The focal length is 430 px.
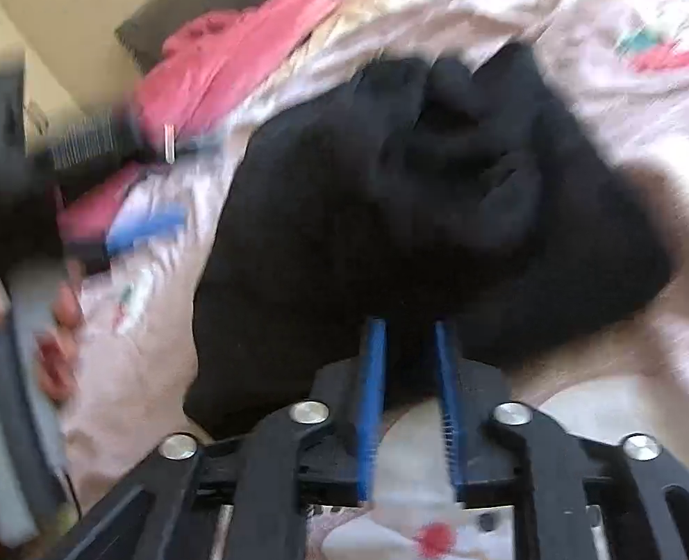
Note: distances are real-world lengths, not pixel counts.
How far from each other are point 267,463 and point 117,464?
0.293 metres

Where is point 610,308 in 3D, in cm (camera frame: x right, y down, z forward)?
(8.8, 1.2, 12.3)

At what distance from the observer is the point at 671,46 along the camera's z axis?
179 millimetres

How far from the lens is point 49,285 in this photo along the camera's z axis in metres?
0.166

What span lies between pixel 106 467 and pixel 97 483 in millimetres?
20

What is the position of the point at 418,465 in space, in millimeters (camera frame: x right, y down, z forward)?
(25, 71, 149)

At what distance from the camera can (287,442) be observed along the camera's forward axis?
0.074 m

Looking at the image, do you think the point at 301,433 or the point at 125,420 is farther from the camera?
the point at 125,420

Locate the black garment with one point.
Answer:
(412,214)

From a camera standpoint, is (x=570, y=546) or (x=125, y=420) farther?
(x=125, y=420)

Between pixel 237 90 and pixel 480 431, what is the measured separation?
3.235ft

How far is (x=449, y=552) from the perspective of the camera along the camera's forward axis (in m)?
0.123

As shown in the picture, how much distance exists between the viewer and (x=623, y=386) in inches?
4.57

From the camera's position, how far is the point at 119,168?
17.2 cm

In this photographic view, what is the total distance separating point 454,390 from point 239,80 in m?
0.987

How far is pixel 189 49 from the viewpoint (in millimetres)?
1066

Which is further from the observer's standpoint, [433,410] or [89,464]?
[89,464]

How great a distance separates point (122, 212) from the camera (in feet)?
2.607
